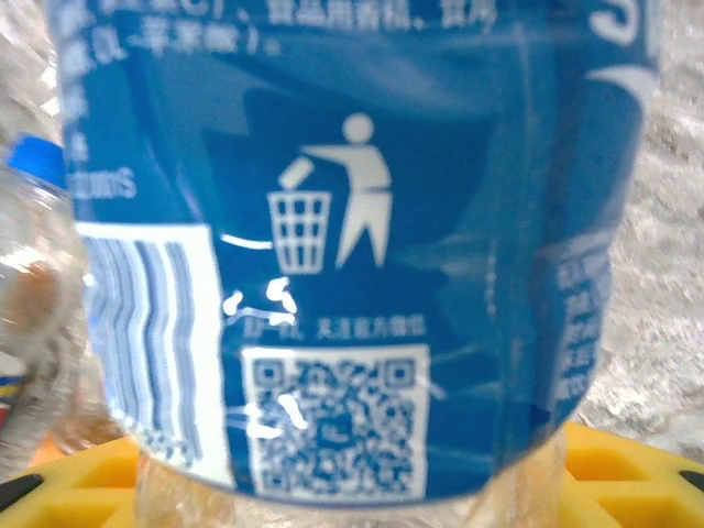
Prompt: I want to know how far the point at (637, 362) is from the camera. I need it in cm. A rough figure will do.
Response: It's about 20 centimetres away.

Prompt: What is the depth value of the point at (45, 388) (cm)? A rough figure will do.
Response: That's 20 centimetres.

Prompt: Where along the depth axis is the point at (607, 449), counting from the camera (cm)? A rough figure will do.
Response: 7 centimetres or so.

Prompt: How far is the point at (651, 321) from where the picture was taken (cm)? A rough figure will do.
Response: Its depth is about 21 centimetres.

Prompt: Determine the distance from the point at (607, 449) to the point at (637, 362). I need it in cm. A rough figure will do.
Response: Close to 16 centimetres.

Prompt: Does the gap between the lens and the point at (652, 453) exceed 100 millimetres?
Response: No

